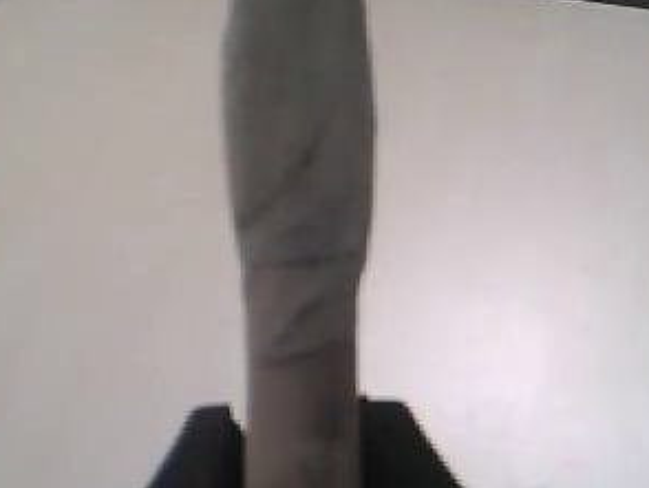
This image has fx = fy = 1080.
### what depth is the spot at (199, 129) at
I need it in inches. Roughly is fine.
25 inches.

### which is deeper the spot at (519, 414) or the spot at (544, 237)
The spot at (544, 237).

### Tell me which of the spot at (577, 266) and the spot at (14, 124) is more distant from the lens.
The spot at (14, 124).

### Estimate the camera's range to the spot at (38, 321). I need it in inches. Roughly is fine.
19 inches.

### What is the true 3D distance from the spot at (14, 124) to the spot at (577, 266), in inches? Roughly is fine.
13 inches.

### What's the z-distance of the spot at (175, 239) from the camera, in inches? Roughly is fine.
21 inches.

